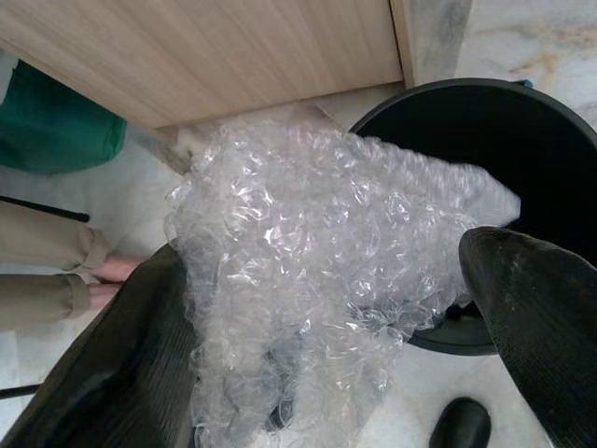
What's the camera depth reading for the spot at <544, 85>?
(a) 635 millimetres (b) 359 millimetres
(a) 635 millimetres
Compared with the spot at <247, 61>, is the spot at <62, 154> closer to the camera?
(a) Yes (b) No
(b) No
What's the depth to the spot at <434, 417>?
(a) 591 millimetres (b) 841 millimetres (c) 415 millimetres (d) 292 millimetres
(a) 591 millimetres
is the spot at <150, 164> closer than 400 millimetres to the camera
(a) No (b) Yes
(a) No
